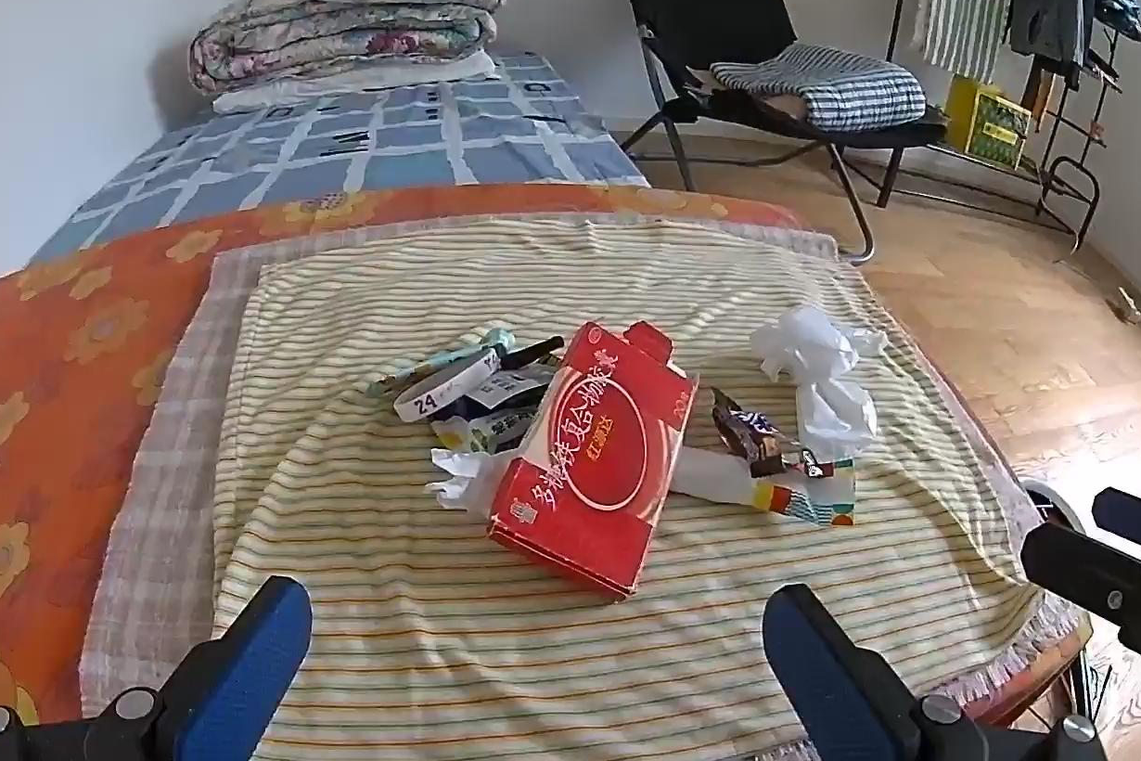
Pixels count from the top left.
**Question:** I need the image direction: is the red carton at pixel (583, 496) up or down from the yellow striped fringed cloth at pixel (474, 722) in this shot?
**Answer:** Up.

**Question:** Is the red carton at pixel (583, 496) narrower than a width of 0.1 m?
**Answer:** Yep.

